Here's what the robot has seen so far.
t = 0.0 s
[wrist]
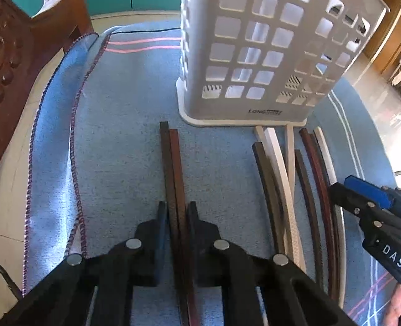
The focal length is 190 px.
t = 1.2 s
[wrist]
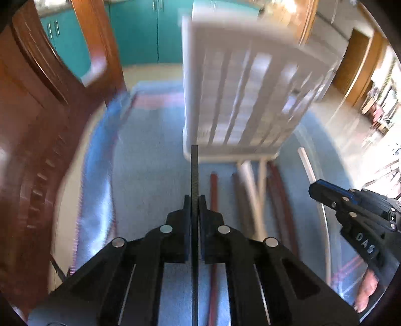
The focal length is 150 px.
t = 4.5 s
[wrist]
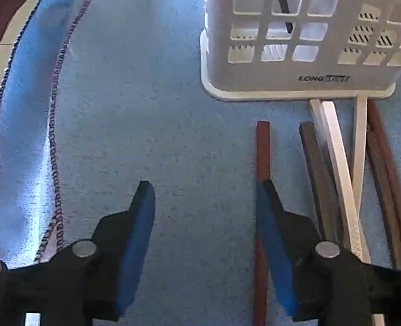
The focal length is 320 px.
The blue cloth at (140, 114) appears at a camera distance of 17 cm.
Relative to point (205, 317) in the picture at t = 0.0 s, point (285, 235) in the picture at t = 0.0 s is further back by 3 cm.
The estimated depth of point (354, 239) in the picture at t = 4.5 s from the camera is 14 cm.
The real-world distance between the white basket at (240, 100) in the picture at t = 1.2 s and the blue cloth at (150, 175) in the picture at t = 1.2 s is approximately 12 cm.
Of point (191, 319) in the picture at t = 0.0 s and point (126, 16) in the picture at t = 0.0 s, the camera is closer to point (191, 319) in the picture at t = 0.0 s.
